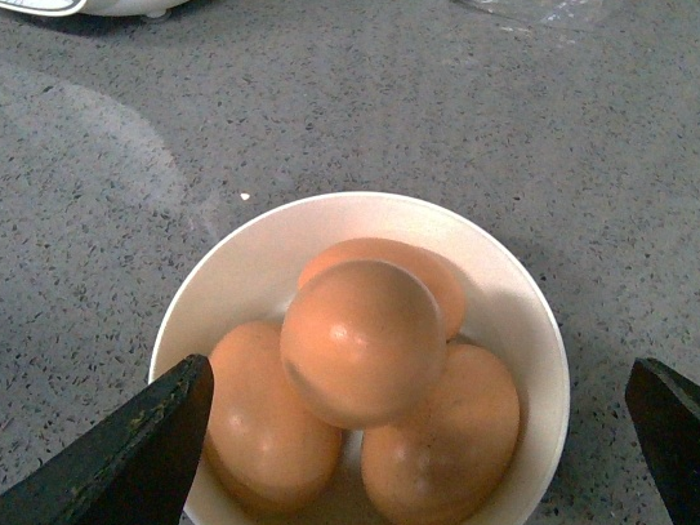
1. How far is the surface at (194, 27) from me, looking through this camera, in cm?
30.4 cm or so.
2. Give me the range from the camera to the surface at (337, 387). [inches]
Somewhere near 4.5 in.
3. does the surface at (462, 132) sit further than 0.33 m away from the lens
no
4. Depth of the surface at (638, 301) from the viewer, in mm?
The depth is 205 mm.
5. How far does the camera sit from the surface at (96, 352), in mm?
About 197 mm from the camera.
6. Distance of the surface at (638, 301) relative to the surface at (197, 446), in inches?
Best guess: 7.2 in.
